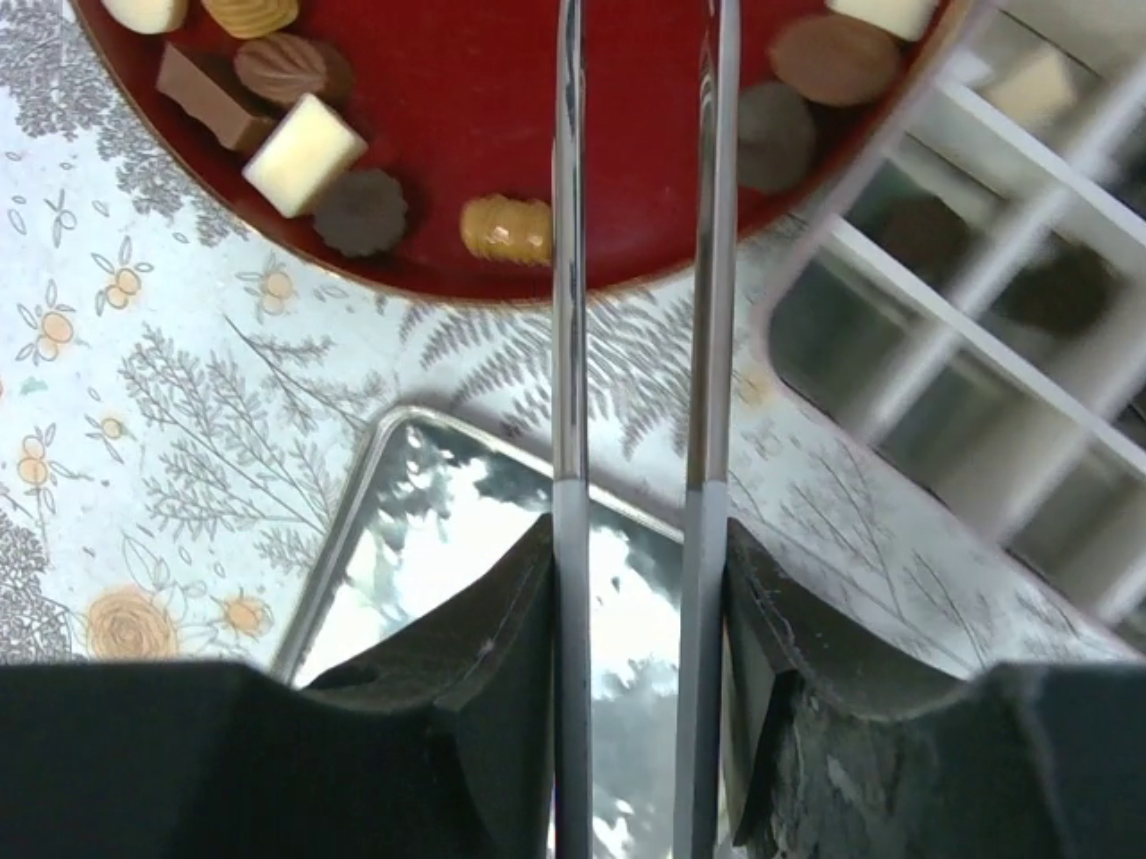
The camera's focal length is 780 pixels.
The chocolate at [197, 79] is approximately 2.0 cm in width.
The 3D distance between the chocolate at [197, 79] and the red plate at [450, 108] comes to 8.0 cm.
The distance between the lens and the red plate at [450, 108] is 26.0 cm.
